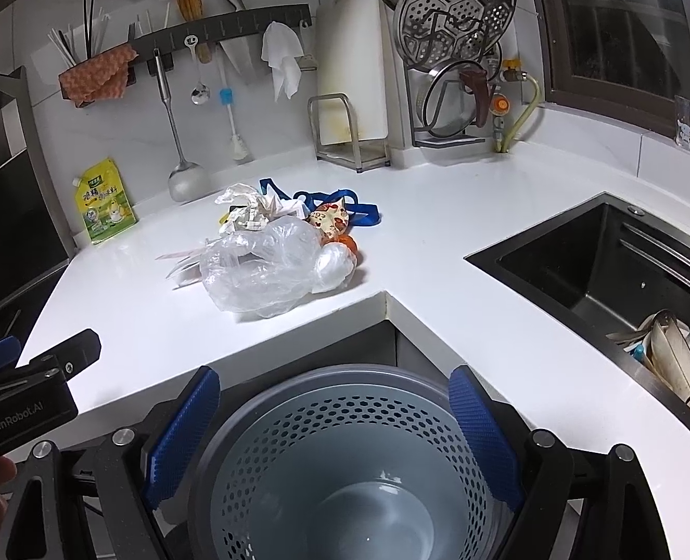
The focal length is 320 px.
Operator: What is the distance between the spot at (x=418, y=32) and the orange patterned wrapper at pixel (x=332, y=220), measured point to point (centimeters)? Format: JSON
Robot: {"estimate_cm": 40.2}
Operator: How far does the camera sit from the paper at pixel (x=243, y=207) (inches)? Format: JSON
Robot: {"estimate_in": 12.6}
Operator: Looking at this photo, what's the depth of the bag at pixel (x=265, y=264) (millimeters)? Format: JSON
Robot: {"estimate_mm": 261}
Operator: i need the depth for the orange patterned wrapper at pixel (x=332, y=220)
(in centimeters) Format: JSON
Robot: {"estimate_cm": 38.0}
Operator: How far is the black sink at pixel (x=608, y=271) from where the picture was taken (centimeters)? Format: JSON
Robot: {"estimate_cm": 45.3}
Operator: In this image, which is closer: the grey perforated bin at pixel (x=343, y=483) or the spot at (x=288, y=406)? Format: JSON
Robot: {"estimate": "spot at (x=288, y=406)"}
